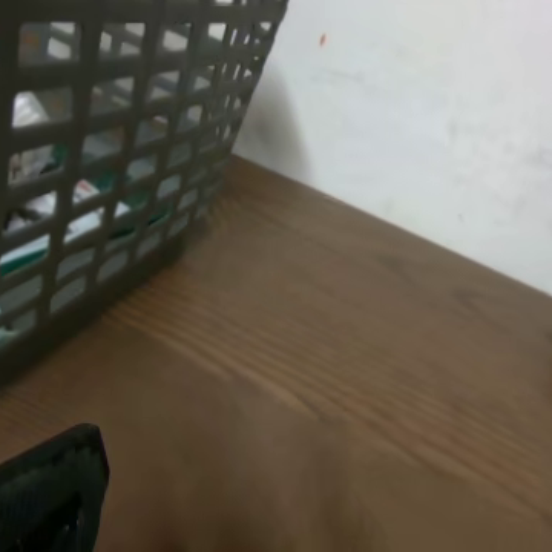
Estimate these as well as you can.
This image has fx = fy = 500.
The off-center distance of the grey basket seen at [138, 69] from the gripper centerline is 9.3 centimetres to the left.
In the wrist camera image, pointing straight at the grey basket seen at [138, 69] requires the gripper to move up.
Only counting the approach direction, the grey basket seen at [138, 69] is forward of the fingertip plane by 16.7 centimetres.
